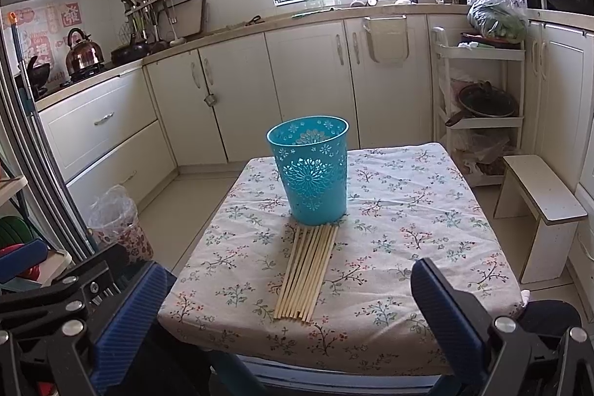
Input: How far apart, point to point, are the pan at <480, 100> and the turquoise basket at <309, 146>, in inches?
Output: around 40.2 in
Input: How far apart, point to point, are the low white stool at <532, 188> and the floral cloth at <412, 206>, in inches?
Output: around 21.5 in
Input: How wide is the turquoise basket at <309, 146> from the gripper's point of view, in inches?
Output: around 4.3 in
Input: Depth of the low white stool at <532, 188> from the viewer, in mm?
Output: around 691 mm
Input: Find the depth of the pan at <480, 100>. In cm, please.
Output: around 104.3 cm
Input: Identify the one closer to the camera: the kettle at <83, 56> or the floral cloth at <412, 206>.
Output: the floral cloth
